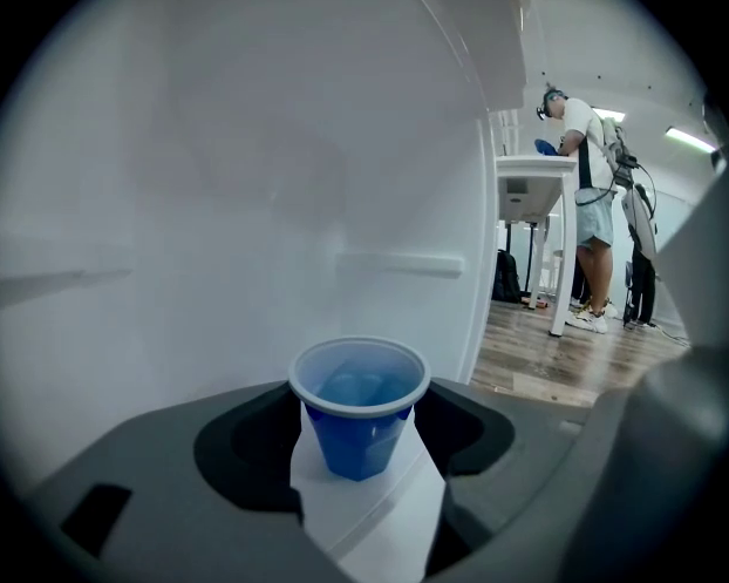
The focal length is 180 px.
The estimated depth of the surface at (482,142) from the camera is 100 millimetres.
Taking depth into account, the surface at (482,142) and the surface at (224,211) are 213 millimetres apart.
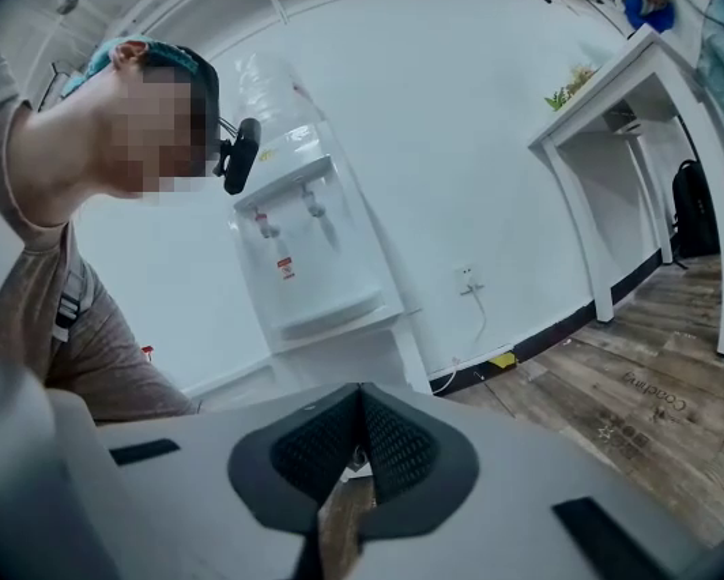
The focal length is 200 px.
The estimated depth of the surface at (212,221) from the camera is 722 millimetres.
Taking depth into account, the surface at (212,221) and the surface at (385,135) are 763 millimetres apart.
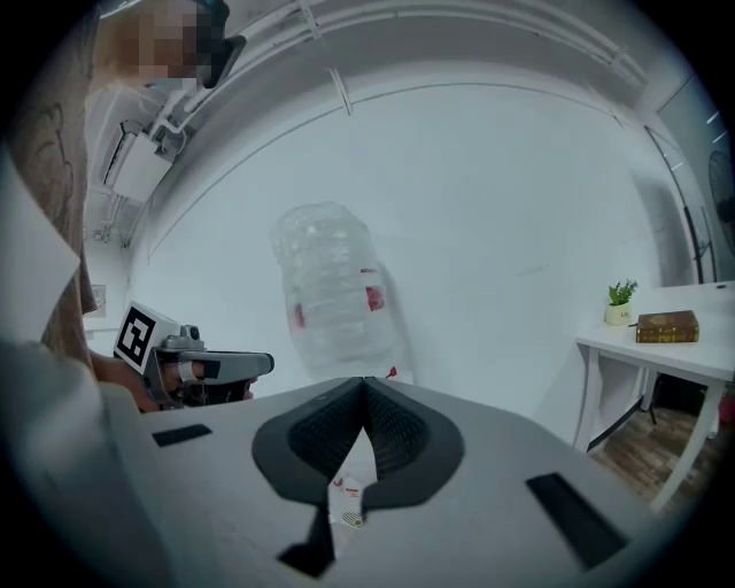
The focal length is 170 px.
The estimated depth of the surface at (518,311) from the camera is 484 millimetres.
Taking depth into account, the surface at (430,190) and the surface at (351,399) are 704 millimetres apart.
